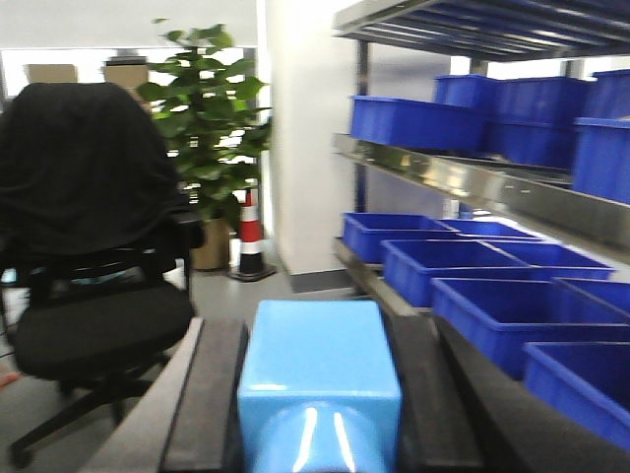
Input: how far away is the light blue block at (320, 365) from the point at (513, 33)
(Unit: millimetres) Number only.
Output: 2047
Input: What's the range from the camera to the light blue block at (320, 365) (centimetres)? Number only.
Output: 8.8
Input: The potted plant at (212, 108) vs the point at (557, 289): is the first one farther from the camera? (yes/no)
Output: yes
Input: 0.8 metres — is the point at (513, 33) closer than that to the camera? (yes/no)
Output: no
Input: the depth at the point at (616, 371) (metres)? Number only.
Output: 1.281
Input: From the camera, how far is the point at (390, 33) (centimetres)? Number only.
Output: 197.2
